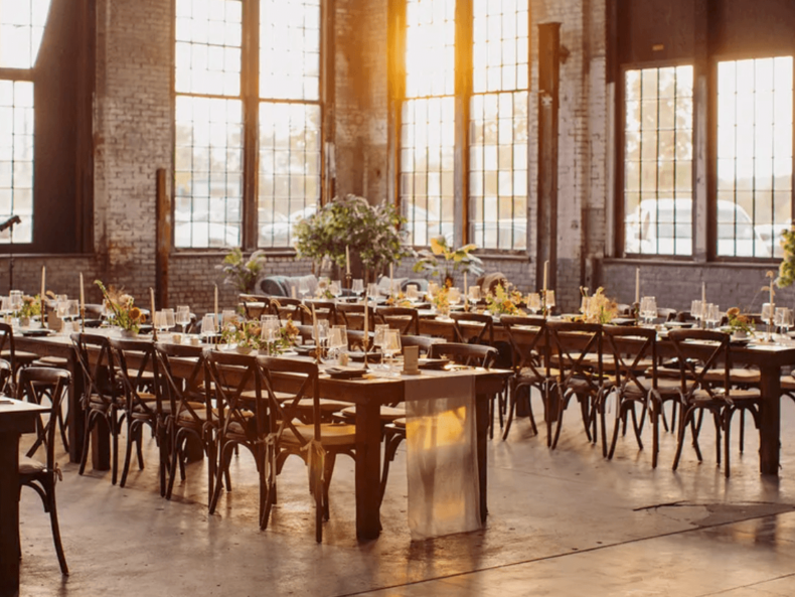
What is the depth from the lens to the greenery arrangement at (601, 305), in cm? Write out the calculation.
Edge pixels: (579, 308), (617, 308)
Real size parallel to the image plane ≈ 28.4 cm
Size in pixels = 617 - 579 = 38 px
Focal length ≈ 1320 px
Depth = focal length * real size / size in pixels = 1320 * 28.4 / 38 = 986.5 cm
